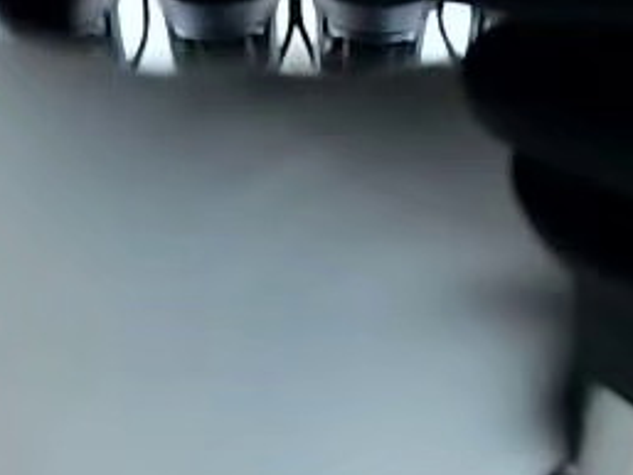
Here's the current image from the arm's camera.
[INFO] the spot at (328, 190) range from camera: 9.9 centimetres
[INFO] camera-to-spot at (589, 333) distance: 9.0 centimetres
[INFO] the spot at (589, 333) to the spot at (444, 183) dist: 2.6 centimetres
